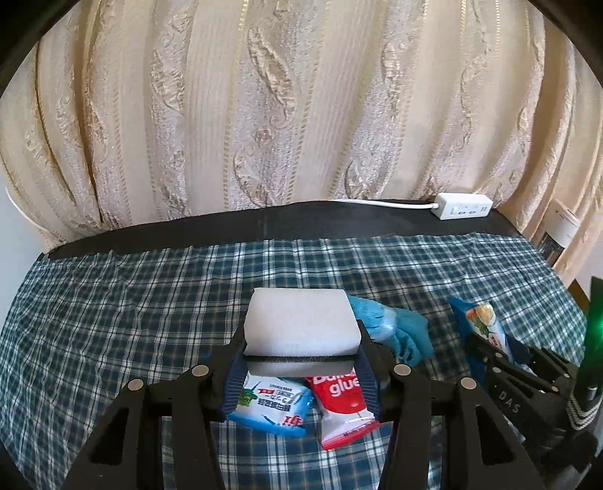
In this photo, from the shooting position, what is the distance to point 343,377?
16.2 cm

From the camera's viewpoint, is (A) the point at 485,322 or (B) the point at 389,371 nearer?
(B) the point at 389,371

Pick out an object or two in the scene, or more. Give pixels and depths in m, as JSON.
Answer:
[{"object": "cream curtain", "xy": [302, 106], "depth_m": 0.251}, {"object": "red-and-white glue pouch", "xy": [345, 407], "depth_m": 0.144}, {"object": "blue cracker packet", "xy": [270, 409], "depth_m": 0.142}, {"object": "blue cloth", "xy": [400, 332], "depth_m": 0.173}, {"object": "dark table", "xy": [302, 222], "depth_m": 0.343}, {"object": "white sponge block", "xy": [300, 324], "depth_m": 0.102}]

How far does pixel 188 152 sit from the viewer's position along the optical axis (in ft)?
0.886

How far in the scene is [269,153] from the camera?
0.300 meters

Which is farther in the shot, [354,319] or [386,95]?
[386,95]

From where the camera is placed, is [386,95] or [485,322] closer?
[485,322]

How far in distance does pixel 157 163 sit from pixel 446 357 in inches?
16.88

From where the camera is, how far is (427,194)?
1.279 ft

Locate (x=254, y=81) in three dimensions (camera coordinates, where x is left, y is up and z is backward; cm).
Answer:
(6.1, 23.0, -21.9)

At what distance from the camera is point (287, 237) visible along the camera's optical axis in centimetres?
31.9

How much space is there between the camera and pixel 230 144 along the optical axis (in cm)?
28.1

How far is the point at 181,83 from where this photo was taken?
0.183 metres

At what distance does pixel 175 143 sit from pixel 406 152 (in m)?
0.350

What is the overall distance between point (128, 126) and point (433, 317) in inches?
17.91

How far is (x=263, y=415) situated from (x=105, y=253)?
0.354m

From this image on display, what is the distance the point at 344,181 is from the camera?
13.82 inches

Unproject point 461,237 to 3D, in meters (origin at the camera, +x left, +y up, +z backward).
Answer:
(-0.279, 0.049, -0.340)
